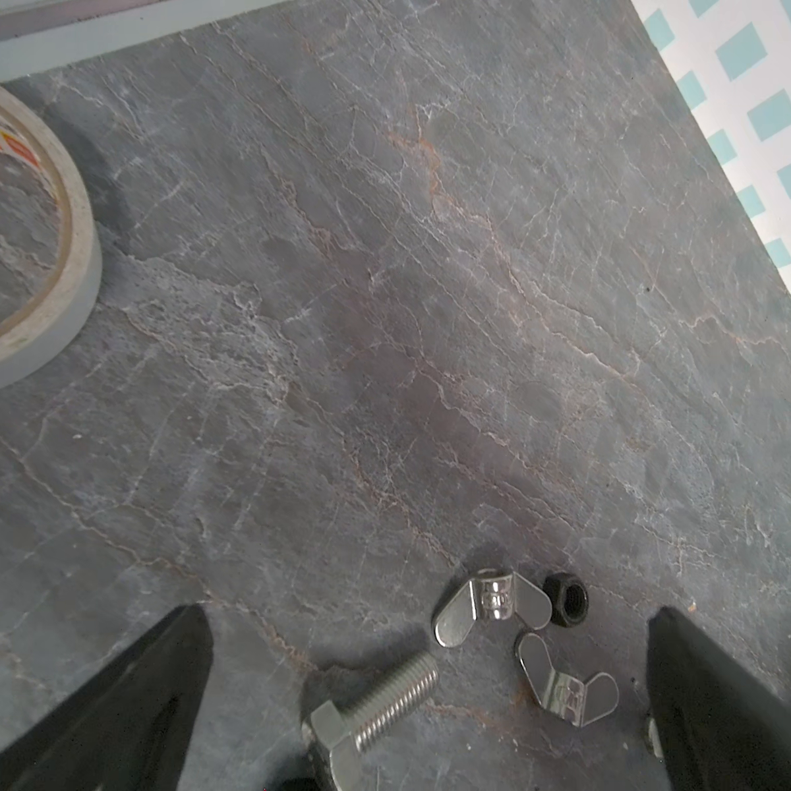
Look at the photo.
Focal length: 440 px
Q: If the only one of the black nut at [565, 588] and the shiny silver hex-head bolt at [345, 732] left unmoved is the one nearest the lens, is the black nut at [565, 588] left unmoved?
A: no
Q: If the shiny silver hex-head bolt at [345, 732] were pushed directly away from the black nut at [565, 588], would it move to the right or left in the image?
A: left
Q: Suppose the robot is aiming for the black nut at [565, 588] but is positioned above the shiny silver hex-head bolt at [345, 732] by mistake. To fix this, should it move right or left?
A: right
